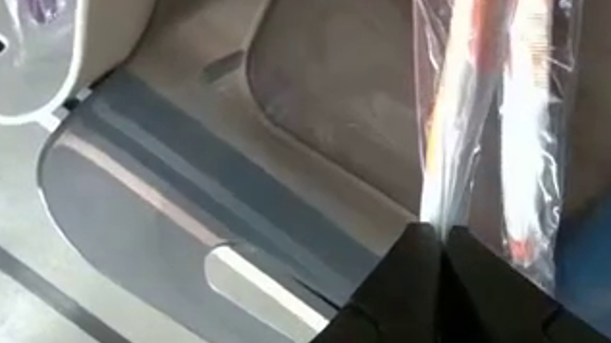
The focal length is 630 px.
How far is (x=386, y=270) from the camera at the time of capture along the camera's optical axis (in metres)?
0.084

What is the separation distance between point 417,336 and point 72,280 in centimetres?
163.4

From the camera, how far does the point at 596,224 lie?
0.187 metres

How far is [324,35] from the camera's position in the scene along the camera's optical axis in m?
0.194

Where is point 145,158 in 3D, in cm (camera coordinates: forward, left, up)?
(22.4, 5.4, 0.5)

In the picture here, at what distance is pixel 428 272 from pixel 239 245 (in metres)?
0.151

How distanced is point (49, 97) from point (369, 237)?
115 millimetres

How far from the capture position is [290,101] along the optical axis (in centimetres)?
20.8

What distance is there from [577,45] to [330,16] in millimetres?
74

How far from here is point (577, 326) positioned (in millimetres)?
66

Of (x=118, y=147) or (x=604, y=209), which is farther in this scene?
(x=118, y=147)

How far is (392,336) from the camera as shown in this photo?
0.218 ft

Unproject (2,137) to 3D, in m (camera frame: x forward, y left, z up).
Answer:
(1.443, 0.646, 0.075)

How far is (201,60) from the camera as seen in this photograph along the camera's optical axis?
213 mm

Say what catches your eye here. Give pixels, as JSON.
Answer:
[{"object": "wrapped orange toothbrush", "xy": [494, 26]}]

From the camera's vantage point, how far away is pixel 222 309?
0.226 meters
